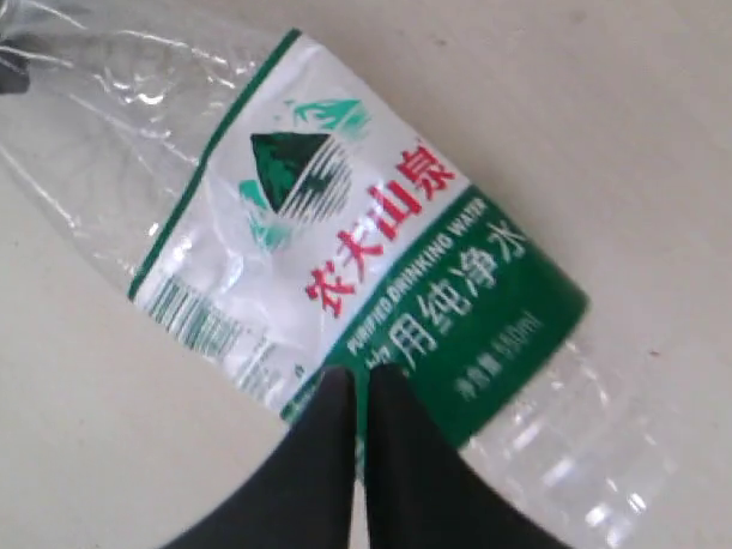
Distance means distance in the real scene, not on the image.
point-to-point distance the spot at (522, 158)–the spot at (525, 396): 0.069m
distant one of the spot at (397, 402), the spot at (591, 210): the spot at (591, 210)
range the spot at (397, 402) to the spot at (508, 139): 0.079m
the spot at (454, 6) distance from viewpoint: 0.139m
